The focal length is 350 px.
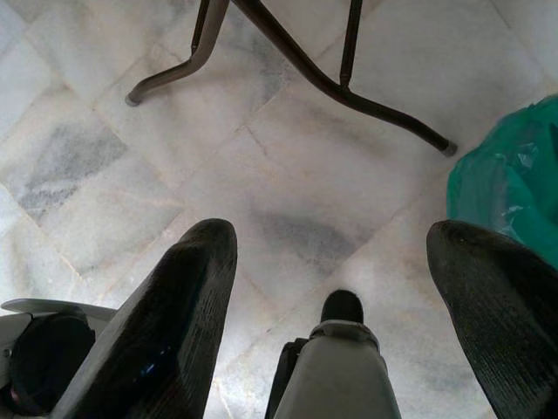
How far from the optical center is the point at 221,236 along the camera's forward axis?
3.33 inches

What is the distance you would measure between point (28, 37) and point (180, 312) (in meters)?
1.04

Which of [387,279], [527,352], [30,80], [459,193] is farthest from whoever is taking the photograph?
[30,80]

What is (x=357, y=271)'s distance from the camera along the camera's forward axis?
2.040ft

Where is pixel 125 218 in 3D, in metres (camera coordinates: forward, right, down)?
(0.707, -0.310, 0.027)

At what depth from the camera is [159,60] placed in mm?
755

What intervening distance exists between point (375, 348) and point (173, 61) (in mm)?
693

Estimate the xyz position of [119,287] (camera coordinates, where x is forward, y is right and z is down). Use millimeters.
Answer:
(686, -313, 161)

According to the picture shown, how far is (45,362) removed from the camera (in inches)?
12.55

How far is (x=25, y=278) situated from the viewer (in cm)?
72.2

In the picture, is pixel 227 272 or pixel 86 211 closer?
pixel 227 272

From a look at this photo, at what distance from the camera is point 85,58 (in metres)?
0.79

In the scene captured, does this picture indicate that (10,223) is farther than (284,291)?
Yes

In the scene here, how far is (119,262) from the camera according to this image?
27.34 inches

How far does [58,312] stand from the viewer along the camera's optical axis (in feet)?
1.17

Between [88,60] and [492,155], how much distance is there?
0.82 m

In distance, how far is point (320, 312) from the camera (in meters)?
0.62

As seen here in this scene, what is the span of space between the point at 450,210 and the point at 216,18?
0.38m

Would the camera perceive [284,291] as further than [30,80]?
No

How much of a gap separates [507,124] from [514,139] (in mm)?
30

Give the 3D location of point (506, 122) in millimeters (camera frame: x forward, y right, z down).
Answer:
(386, 251, -91)

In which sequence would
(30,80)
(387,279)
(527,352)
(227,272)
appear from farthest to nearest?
(30,80)
(387,279)
(227,272)
(527,352)

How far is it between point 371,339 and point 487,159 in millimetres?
230
